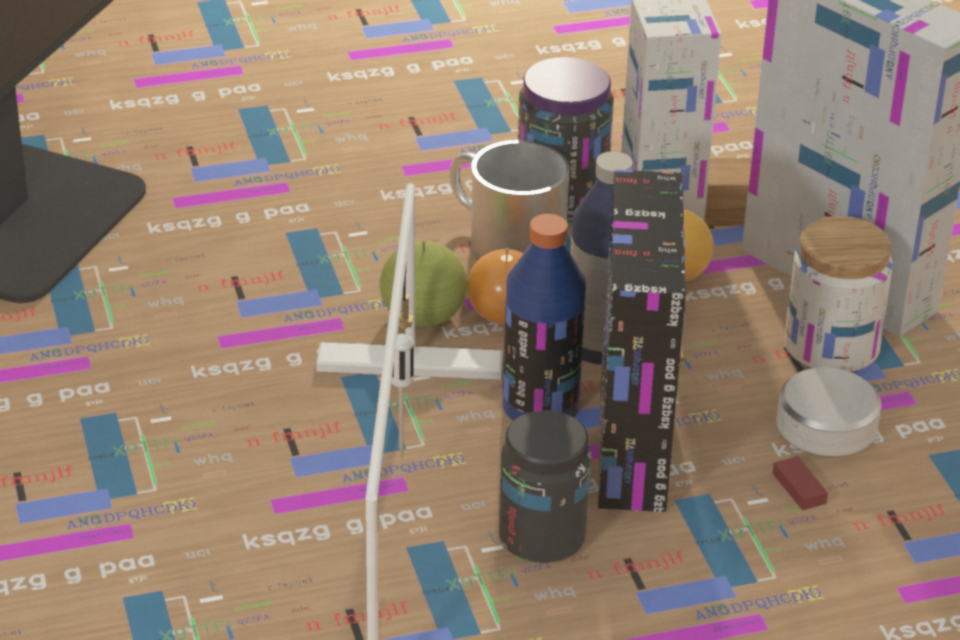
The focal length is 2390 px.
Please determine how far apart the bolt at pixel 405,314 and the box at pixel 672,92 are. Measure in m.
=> 0.37 meters
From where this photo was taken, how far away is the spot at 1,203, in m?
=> 2.21 meters
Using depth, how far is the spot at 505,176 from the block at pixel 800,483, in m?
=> 0.46 meters
